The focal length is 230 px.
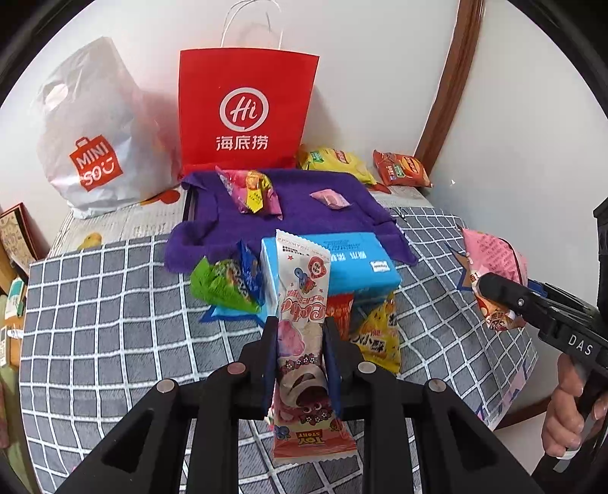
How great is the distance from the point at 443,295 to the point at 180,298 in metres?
0.386

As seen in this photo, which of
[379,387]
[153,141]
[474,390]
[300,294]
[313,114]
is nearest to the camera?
[379,387]

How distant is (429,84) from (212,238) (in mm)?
718

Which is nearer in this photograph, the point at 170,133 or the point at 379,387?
the point at 379,387

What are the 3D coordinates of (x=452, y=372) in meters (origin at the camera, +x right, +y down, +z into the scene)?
(0.204, 0.164, 0.236)

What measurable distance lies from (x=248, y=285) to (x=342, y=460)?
21.5 cm

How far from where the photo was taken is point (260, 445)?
5.98 inches

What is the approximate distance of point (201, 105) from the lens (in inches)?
12.21

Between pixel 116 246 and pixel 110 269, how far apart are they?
3.8 centimetres

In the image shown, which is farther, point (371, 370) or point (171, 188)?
point (171, 188)

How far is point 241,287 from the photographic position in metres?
0.246

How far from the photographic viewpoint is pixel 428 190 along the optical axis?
704 millimetres

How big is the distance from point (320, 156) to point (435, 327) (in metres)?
0.411

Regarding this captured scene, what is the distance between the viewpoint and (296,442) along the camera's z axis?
7.3 cm

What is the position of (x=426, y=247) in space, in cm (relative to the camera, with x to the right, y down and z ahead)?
(23.8, -0.3, 41.2)

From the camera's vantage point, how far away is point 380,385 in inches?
2.45

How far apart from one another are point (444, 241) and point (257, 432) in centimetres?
48.7

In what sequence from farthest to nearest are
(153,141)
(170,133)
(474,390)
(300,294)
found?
(170,133) > (153,141) > (474,390) > (300,294)

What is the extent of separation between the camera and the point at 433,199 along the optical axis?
0.690 meters

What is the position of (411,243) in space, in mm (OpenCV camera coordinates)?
(198, -9, 401)

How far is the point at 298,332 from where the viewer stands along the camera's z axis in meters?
0.100

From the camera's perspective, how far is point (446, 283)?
350 mm
